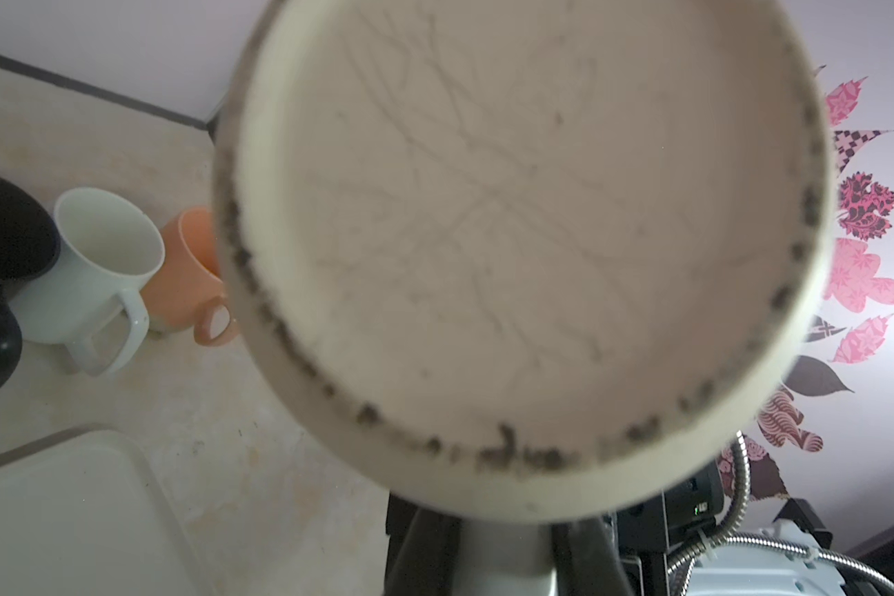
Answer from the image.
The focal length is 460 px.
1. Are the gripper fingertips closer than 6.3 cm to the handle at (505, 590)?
yep
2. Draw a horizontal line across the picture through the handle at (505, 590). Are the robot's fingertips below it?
nope
